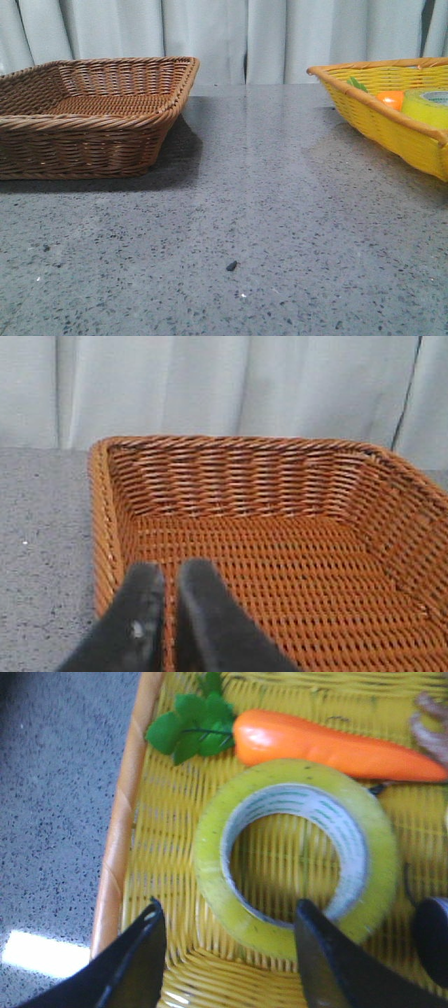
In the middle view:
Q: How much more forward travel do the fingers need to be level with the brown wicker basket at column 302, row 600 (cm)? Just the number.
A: 25.5
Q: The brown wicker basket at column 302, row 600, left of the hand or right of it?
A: right
